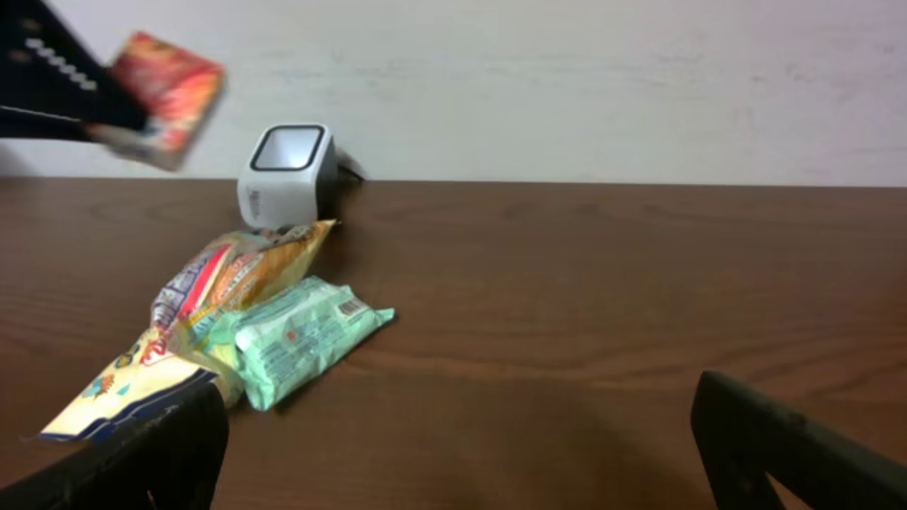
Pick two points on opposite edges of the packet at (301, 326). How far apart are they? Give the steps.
Physical span ≈ 6.6 cm
Edges: (279, 293), (328, 366)
Span in the image = √((328 − 279)² + (366 − 293)²) = 88 px
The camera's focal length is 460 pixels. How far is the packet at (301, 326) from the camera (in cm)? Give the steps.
Distance = focal length × physical span ÷ span in the image = 460 × 6.6 ÷ 88 = 34.5 cm
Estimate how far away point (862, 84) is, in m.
0.512
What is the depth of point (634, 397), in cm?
29.8
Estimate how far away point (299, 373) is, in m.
0.298
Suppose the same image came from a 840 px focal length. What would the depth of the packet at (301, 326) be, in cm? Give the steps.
Distance = focal length × physical span ÷ span in the image = 840 × 6.6 ÷ 88 = 63.0 cm
